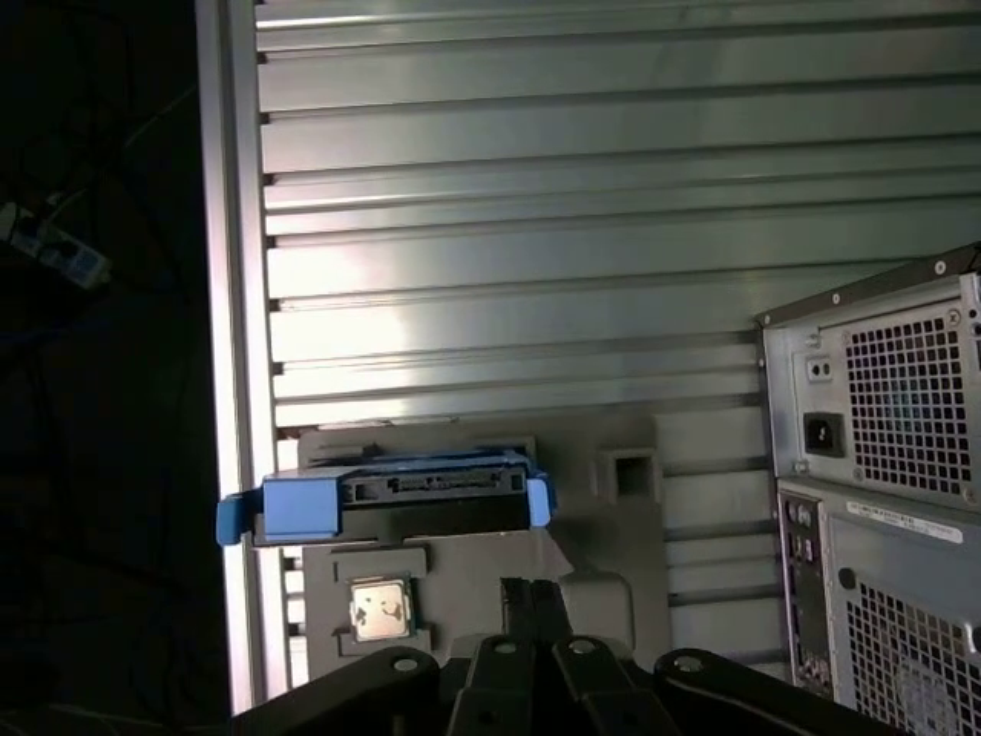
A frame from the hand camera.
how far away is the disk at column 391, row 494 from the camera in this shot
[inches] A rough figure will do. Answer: It's roughly 9 inches from the lens.
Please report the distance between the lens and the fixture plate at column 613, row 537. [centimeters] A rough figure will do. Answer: It's about 37 centimeters away.
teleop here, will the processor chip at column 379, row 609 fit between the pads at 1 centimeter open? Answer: no
